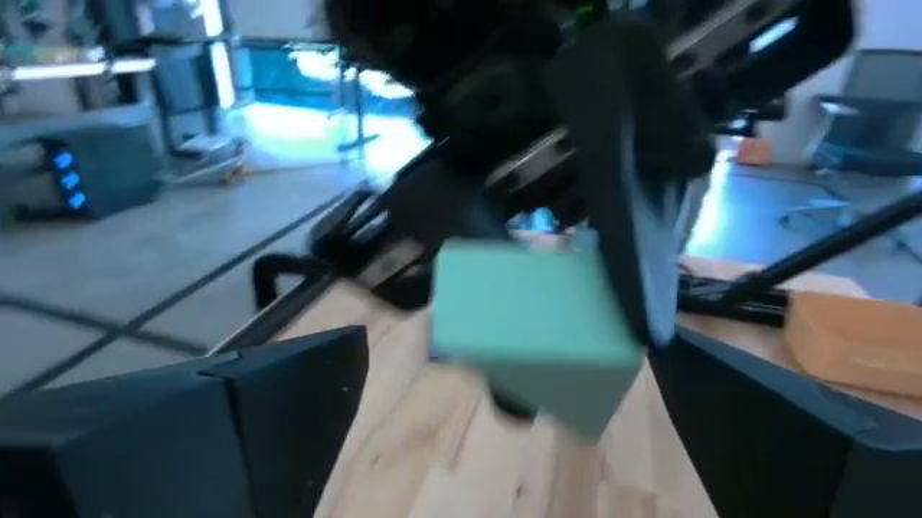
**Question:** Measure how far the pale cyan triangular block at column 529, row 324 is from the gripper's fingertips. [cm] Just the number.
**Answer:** 1

